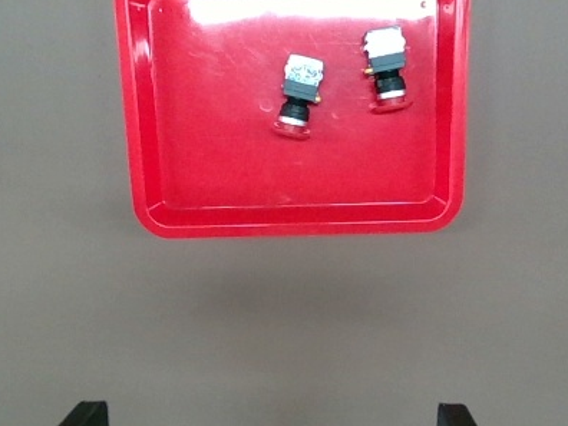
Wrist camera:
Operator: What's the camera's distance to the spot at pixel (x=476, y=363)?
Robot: It's 63.0 centimetres away.
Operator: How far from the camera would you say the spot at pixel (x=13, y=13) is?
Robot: Depth: 55.6 centimetres.
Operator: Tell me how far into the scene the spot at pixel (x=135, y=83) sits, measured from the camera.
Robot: The spot at pixel (x=135, y=83) sits about 54.1 centimetres away.
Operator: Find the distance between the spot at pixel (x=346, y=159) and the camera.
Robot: 57.8 centimetres.
